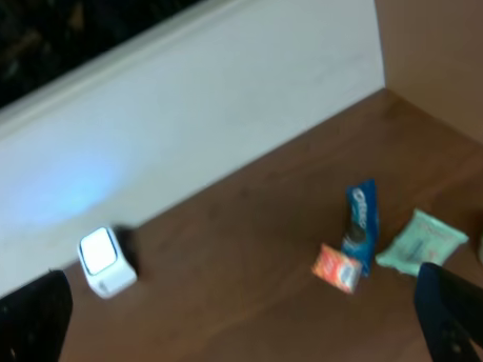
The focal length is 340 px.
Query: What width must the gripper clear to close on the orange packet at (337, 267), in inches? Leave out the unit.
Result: 2.8
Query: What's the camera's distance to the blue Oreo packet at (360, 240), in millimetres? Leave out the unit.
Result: 595
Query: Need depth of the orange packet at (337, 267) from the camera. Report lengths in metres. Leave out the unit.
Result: 0.568
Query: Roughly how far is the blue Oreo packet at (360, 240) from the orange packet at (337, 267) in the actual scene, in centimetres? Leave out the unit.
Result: 6.8
